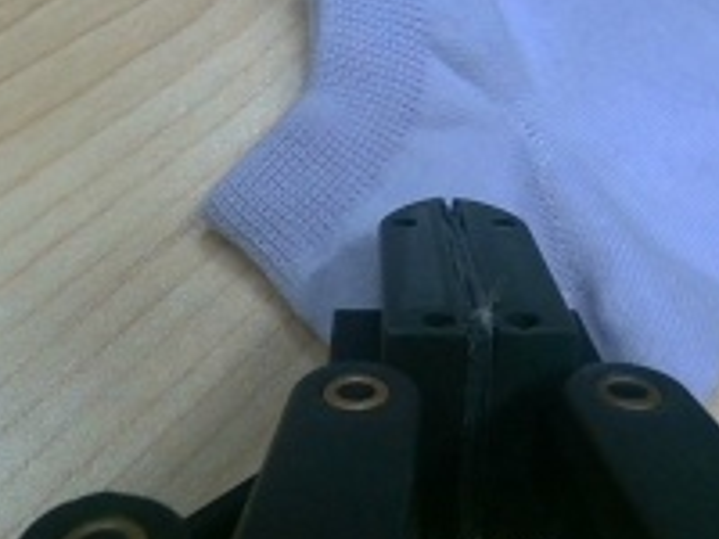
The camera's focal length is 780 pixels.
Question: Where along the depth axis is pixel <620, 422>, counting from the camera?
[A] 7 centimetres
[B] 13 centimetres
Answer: A

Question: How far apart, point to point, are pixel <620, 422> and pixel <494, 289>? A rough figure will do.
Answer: 2 centimetres

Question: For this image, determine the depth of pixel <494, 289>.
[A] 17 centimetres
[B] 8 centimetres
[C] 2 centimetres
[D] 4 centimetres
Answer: B

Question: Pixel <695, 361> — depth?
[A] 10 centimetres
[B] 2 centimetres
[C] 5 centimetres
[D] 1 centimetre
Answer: A

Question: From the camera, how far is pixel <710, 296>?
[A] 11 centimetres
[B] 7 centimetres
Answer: A

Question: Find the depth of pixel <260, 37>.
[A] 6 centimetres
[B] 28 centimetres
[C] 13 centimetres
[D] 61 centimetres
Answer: C

